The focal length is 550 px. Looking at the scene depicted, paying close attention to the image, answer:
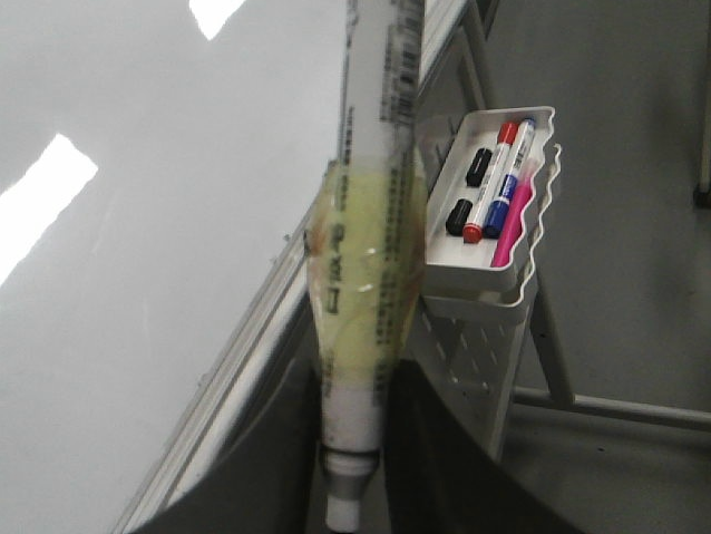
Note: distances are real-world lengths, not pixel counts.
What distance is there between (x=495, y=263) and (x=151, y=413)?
293 mm

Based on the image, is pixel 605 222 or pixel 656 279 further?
pixel 605 222

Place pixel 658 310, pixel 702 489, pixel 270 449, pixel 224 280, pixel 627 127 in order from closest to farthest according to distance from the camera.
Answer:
pixel 270 449, pixel 224 280, pixel 702 489, pixel 658 310, pixel 627 127

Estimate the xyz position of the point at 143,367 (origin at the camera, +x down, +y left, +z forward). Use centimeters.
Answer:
(3.6, 7.6, 19.9)

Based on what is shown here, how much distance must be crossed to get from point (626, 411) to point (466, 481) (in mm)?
1099

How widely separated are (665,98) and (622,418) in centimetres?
102.8

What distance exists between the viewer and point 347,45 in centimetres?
8.5

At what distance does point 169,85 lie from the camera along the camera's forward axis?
0.254 m

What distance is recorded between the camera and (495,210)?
458 millimetres

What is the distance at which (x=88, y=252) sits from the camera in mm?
209

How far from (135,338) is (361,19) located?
157 mm

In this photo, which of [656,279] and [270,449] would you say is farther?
[656,279]

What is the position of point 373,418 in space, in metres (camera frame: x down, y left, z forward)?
(0.026, -0.003, 0.096)

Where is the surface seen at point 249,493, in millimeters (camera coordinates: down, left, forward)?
(28, 13, 69)

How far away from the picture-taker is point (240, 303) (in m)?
0.223

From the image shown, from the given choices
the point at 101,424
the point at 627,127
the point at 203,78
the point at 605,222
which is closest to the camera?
the point at 101,424

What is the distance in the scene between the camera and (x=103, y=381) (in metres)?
0.192

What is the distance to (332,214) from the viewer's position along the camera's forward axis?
8.8cm

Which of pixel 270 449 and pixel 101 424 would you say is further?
pixel 101 424

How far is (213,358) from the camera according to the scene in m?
0.209

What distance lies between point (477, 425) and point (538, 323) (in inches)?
10.89

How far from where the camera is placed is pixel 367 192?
0.284 ft
